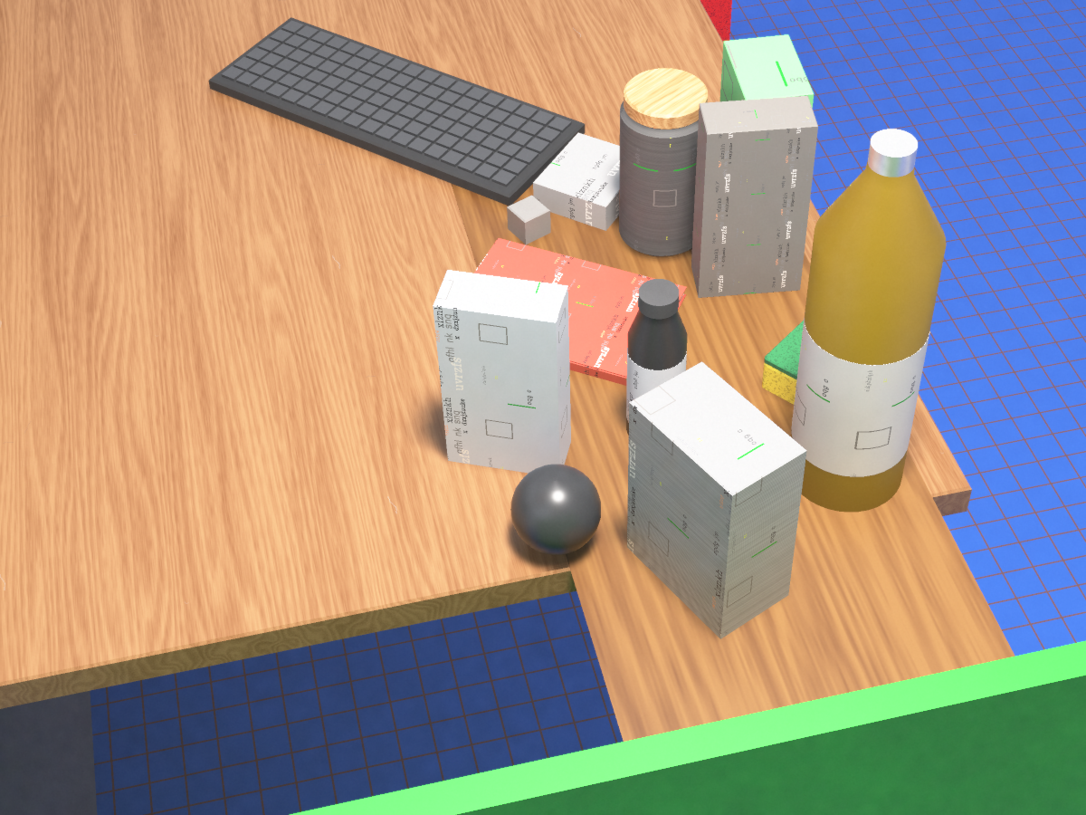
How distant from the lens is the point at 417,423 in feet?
4.433

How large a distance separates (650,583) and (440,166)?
512 mm

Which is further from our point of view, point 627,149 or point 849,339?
point 627,149

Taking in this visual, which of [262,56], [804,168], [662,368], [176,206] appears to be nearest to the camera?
[662,368]

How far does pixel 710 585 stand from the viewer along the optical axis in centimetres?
116.8

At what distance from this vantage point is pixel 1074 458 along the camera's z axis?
245.8cm

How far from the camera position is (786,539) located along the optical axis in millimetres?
1167

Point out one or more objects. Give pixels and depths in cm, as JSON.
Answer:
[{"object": "keyboard", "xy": [399, 110], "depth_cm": 162.0}, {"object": "box", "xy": [752, 195], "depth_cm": 136.9}]

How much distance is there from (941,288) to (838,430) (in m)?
1.581

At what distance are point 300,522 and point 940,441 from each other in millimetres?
502

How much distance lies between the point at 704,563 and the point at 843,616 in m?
0.120

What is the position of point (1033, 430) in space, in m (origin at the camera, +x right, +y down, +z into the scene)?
(0.726, 0.034, 2.499)

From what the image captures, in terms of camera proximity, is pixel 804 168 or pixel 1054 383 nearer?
pixel 804 168

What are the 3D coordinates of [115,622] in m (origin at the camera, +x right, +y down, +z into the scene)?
(-0.309, 0.155, 1.220)

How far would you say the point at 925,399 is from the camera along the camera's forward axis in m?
2.549

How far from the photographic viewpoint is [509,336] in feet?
3.962

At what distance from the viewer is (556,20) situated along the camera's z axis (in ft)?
5.744

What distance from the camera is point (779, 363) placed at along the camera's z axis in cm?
133.8
